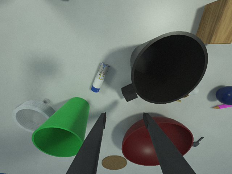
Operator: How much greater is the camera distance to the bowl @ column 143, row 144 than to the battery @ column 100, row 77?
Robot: 0.11m
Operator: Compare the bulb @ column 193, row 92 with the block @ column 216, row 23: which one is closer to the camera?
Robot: the block
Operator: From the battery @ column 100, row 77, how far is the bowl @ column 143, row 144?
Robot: 0.26m
